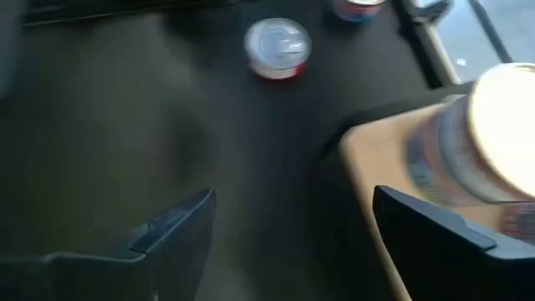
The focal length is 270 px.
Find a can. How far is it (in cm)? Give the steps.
Pixel: (277, 40)
Opposite edges: (277, 17), (277, 79)
Size in the image = 79 - 17 = 62 px
Physical size ~ 9.0 cm
Distance = focal length * physical size / size in the image = 270 * 9.0 / 62 = 39.2 cm
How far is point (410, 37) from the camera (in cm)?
47.4
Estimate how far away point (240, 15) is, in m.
0.453
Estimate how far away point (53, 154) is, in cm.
35.8
